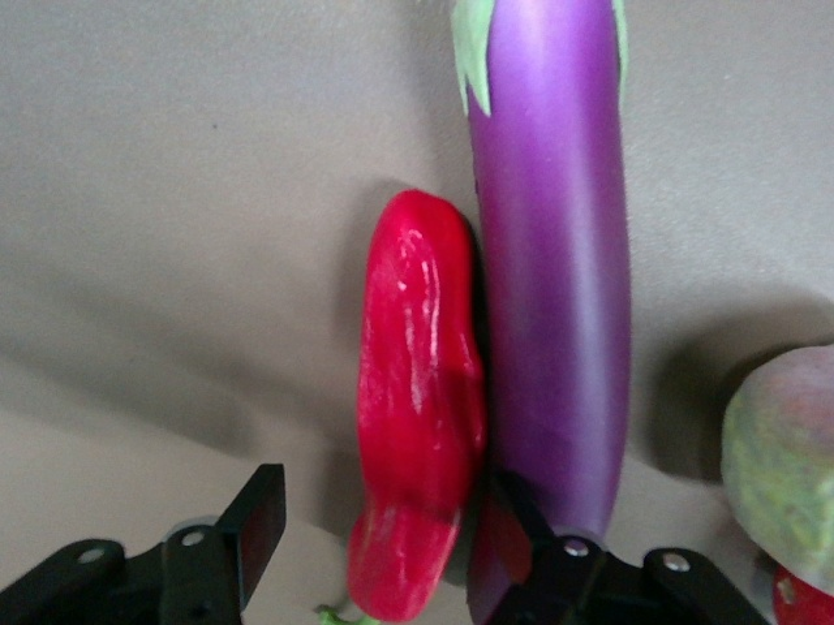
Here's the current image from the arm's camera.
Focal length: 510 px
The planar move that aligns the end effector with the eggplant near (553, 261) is 1.6 inches right and 3.1 inches up.
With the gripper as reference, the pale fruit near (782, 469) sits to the right.
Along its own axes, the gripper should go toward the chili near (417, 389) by 0.4 inches right and 1.8 inches up.
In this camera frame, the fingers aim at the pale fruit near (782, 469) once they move up.
